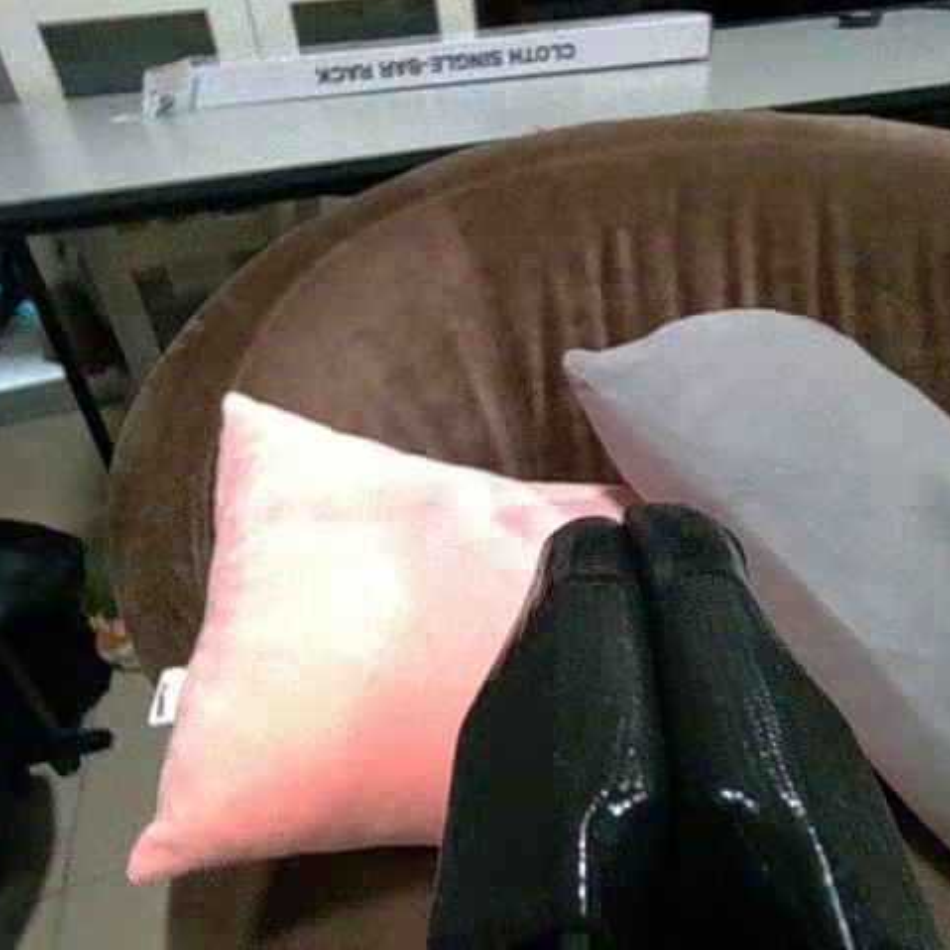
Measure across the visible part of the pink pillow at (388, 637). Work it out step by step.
Physical size ≈ 22.3 cm
Endpoints: (346, 849), (425, 458)
Apparent size = sqrt((425 - 346)^2 + (849 - 458)^2) = 399 px
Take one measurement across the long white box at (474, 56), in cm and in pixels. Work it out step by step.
Physical size ≈ 71.5 cm
Endpoints: (142, 92), (710, 32)
Apparent size = sqrt((710 - 142)^2 + (92 - 32)^2) = 571 px
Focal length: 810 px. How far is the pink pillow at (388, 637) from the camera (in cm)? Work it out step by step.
Distance = focal length * physical size / apparent size = 810 * 22.3 / 399 = 45.3 cm
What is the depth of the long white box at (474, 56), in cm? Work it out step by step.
Distance = focal length * physical size / apparent size = 810 * 71.5 / 571 = 101.4 cm
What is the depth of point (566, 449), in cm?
68.2
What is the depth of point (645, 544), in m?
0.083
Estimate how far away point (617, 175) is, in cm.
67.1
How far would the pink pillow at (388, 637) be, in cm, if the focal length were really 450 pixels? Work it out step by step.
Distance = focal length * physical size / apparent size = 450 * 22.3 / 399 = 25.2 cm
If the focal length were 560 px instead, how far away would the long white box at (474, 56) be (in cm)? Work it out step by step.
Distance = focal length * physical size / apparent size = 560 * 71.5 / 571 = 70.1 cm
